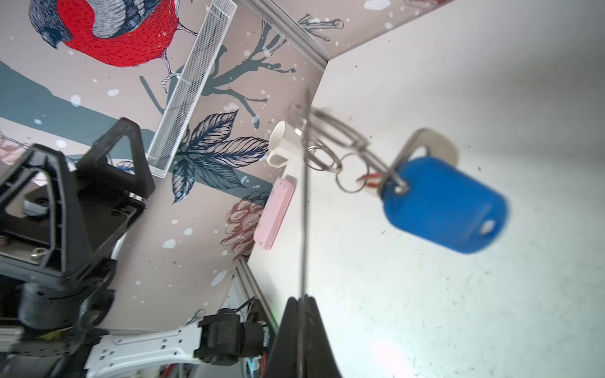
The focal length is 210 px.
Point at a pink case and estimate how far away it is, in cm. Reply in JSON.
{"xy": [265, 232], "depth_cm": 62.1}
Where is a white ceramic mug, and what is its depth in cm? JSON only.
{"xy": [284, 139], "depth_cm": 54.2}
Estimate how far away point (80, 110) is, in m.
0.517
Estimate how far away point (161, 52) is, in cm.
56.9
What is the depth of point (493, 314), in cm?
22.1
